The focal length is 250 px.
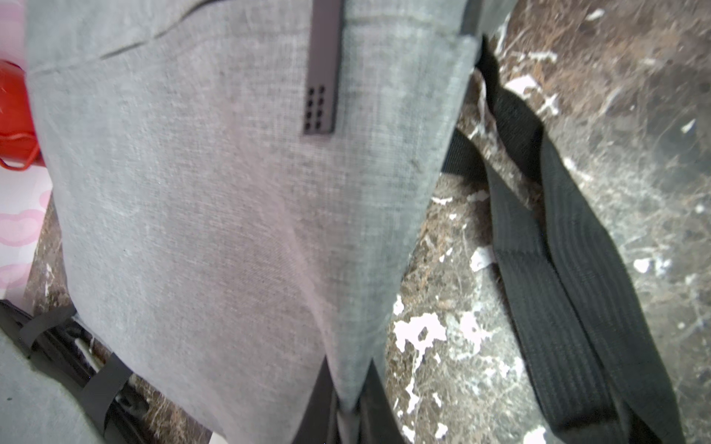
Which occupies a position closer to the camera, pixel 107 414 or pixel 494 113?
pixel 494 113

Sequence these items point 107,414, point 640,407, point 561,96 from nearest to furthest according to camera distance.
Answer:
1. point 640,407
2. point 561,96
3. point 107,414

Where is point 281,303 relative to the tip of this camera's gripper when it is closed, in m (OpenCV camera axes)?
(-0.027, -0.019, 0.006)

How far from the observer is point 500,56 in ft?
0.563

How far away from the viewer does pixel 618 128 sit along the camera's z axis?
0.150 m

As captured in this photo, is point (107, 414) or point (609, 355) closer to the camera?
point (609, 355)

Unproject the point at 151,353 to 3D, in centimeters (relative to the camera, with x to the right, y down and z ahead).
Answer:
(-13.1, 8.3, 16.6)

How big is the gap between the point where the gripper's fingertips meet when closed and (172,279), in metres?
0.106

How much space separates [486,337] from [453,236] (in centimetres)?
6.7

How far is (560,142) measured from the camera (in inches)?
6.27

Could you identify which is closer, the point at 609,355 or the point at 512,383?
the point at 609,355

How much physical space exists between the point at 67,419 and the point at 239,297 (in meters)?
0.347

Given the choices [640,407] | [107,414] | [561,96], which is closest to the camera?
[640,407]

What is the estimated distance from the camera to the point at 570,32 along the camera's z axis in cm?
15.9

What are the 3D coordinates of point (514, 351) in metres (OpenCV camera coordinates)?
(0.109, 0.080, 0.163)

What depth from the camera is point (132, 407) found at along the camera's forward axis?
266 mm

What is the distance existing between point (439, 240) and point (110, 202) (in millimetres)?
217

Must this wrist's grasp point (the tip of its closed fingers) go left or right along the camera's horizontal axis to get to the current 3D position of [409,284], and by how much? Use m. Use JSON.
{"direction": "right", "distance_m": 0.046}

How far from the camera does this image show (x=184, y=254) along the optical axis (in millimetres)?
126

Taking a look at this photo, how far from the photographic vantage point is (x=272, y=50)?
0.226 feet

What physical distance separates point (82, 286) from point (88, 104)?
15.5 centimetres

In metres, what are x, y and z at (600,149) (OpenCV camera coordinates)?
(0.155, -0.042, 0.152)

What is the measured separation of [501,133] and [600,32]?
0.256ft

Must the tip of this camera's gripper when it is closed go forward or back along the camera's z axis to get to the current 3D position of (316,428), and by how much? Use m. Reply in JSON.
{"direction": "back", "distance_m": 0.036}

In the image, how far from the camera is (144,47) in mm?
107

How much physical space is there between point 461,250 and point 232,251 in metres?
0.147

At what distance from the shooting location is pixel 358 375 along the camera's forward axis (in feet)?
0.215
